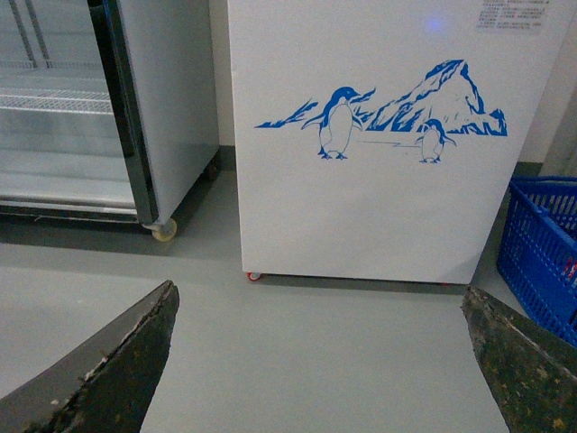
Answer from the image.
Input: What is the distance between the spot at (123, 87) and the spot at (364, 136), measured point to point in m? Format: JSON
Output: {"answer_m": 0.442}
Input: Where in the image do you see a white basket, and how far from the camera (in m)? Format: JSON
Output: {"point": null, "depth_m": null}
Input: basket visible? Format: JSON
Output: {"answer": true}
